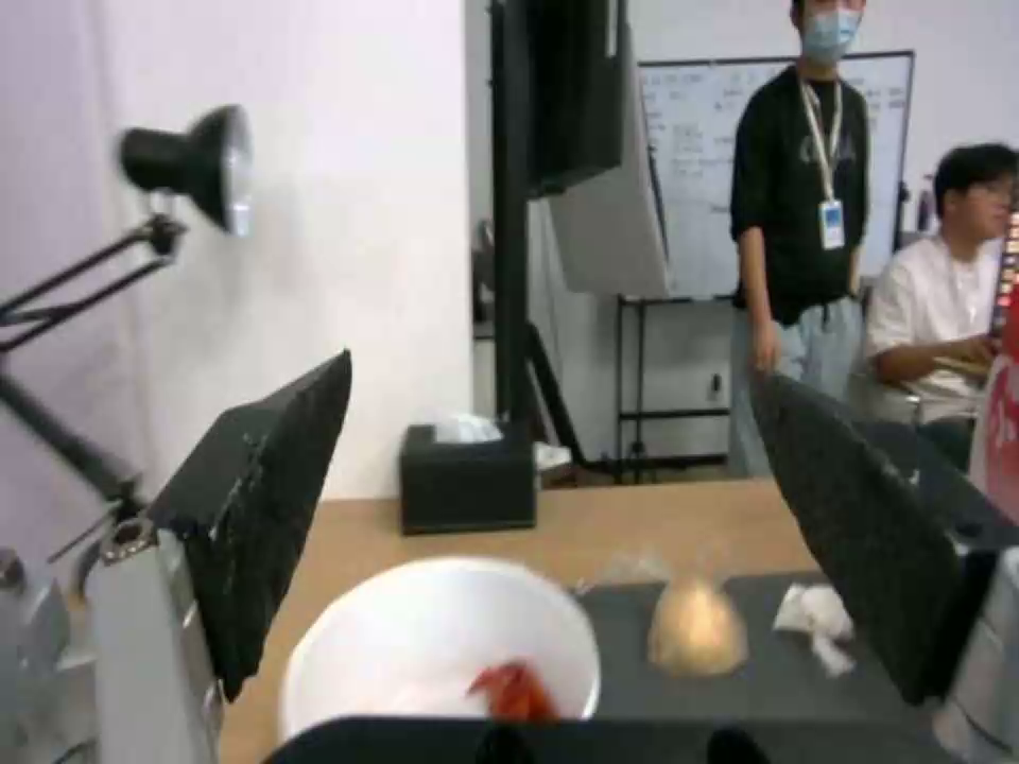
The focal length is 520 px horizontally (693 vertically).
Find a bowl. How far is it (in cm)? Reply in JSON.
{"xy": [424, 637], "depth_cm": 49.0}
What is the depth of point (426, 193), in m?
0.81
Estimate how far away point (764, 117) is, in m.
1.65
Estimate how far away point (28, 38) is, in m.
0.73
